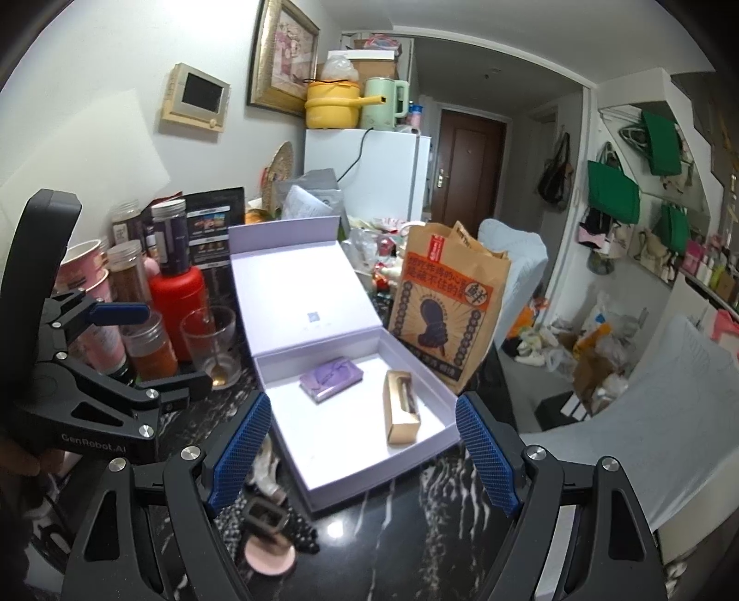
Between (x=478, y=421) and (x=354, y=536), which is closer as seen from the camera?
(x=478, y=421)

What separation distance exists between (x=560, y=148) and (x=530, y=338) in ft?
5.041

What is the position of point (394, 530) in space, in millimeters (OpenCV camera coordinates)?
(33, 234, 246)

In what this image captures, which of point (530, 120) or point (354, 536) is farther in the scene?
point (530, 120)

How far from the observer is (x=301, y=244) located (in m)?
0.548

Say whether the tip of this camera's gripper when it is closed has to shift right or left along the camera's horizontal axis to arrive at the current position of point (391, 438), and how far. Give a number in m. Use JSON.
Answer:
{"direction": "right", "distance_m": 0.035}

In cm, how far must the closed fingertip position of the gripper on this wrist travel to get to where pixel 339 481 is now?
17.5

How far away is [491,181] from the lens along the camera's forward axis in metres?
3.320

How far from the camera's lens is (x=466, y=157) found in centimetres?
324.5

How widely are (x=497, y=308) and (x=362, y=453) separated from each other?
26.5 centimetres

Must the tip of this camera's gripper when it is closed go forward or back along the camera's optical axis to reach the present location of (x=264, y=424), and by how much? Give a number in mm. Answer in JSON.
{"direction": "back", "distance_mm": 21}

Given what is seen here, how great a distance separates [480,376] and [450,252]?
245 mm

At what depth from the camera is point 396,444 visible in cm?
34.6

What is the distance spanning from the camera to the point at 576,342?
5.467 feet

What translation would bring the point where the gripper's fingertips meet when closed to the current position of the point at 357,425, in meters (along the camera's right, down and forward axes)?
(-0.010, 0.114, 0.242)

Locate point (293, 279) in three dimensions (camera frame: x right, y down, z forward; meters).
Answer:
(-0.125, -0.065, 0.493)

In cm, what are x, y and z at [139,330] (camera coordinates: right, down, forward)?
(-33.2, 2.2, 32.5)

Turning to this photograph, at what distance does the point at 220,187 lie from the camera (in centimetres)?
71.1

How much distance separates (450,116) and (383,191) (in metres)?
3.095

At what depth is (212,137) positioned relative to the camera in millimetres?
595

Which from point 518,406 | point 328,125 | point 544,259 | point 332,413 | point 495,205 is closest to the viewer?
point 332,413

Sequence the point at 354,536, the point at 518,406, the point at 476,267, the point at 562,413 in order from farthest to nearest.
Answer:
the point at 518,406 → the point at 562,413 → the point at 476,267 → the point at 354,536

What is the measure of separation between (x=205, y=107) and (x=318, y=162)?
59.8 cm

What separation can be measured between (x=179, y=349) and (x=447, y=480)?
0.464 metres

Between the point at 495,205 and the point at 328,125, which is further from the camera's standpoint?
the point at 495,205

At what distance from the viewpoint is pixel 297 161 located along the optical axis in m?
1.161

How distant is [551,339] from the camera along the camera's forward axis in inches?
69.33
